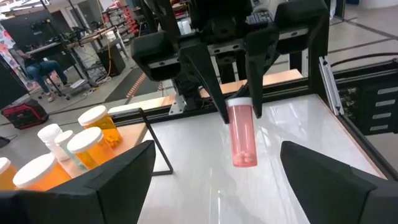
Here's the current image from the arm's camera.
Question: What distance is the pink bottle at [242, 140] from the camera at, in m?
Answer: Roughly 0.181 metres.

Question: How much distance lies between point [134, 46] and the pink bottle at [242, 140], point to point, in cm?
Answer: Roughly 14.1 centimetres.

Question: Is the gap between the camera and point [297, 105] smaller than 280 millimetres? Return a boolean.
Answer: False

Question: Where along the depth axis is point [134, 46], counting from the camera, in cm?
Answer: Roughly 20.4 centimetres.

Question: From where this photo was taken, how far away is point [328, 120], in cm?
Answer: Roughly 47.6 centimetres.

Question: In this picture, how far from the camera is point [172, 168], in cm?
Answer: Roughly 46.4 centimetres.

